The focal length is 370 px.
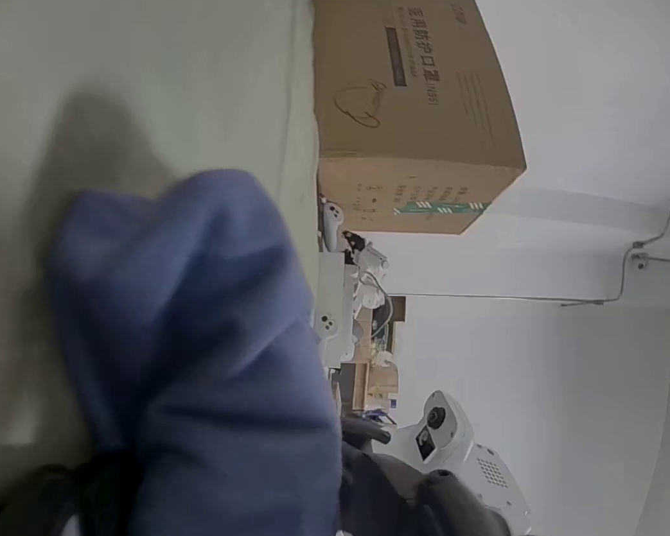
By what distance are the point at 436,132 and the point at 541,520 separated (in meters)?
4.226

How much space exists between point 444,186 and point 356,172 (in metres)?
0.233

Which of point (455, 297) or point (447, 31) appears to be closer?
point (447, 31)

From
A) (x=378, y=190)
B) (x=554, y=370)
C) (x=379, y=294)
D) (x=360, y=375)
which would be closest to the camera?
(x=378, y=190)

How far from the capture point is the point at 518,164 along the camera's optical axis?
30.56 inches

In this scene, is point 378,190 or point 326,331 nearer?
point 326,331

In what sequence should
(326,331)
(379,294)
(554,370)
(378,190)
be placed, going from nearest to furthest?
(326,331) < (378,190) < (379,294) < (554,370)

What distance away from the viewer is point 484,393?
3.276 metres

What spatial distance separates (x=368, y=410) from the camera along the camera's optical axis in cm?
254.0

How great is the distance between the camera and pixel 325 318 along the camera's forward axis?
2.726 feet

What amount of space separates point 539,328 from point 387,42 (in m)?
3.494

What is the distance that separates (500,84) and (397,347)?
9.122ft

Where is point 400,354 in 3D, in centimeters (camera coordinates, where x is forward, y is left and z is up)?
(332.4, -62.5, -78.1)

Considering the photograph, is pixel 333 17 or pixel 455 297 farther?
pixel 455 297

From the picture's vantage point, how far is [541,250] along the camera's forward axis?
11.255ft

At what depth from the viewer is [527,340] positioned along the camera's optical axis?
11.237ft

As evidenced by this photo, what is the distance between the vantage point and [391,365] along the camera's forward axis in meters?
2.783

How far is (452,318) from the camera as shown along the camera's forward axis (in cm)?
341.0

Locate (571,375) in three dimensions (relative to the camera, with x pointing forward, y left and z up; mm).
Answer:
(3374, -2609, -1059)

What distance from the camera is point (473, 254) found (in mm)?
3397

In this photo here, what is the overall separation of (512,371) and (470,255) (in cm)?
121.5

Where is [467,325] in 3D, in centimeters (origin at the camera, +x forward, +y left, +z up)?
(340.5, -129.4, -52.8)

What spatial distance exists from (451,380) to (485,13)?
3.032 meters
